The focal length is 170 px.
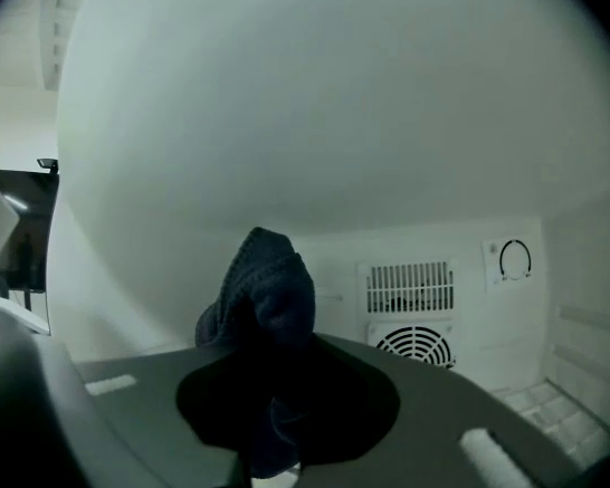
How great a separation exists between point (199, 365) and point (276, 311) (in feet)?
0.146

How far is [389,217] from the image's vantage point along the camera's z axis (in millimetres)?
151

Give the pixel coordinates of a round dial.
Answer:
(513,261)

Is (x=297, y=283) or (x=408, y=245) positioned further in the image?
(x=408, y=245)

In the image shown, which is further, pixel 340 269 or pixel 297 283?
pixel 340 269

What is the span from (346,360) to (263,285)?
0.056 meters

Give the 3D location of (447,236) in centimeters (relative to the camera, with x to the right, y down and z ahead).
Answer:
(13.9, -0.9, 13.9)

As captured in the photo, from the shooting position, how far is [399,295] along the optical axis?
15.1 cm

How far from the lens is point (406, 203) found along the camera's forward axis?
0.444ft

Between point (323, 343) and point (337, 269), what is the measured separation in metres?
0.102

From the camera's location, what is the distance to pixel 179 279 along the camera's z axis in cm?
15.7

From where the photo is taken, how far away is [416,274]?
5.82 inches

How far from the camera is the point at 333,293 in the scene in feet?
0.579

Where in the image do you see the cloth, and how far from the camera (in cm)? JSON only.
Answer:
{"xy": [260, 297], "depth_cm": 8.6}

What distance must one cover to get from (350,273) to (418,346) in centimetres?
10.0

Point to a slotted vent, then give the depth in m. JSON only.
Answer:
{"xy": [410, 285], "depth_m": 0.148}

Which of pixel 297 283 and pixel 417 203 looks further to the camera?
pixel 417 203

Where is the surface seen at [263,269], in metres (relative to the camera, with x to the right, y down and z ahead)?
(-0.023, 0.014, 0.091)

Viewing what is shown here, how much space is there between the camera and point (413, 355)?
0.127 m

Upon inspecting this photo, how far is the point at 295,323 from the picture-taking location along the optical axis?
0.273 feet
